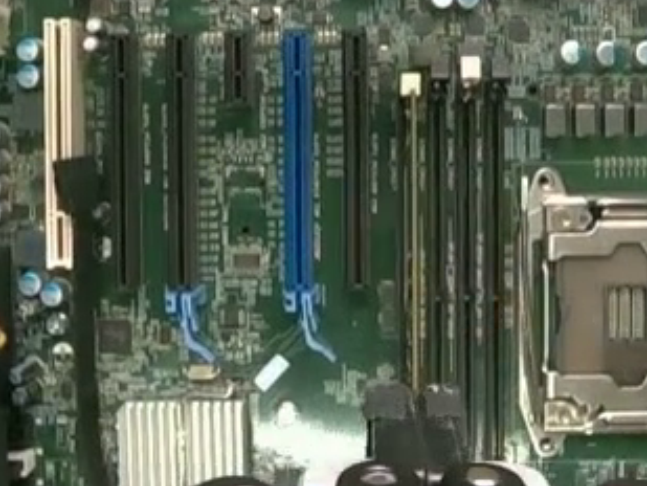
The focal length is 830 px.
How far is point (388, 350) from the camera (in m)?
0.29
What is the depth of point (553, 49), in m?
0.29
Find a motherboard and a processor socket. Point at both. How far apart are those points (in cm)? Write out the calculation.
Motherboard: at (534, 168), depth ≈ 29.4 cm
Processor socket: at (622, 275), depth ≈ 29.2 cm
Offset across the image ≈ 4.9 cm
Depth offset = 29.4 − 29.2 = 0.2 cm
Straight-line distance = √(offset across the image² + depth offset²) = √(4.9² + 0.2²) = 4.9 cm
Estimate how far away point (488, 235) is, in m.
0.29
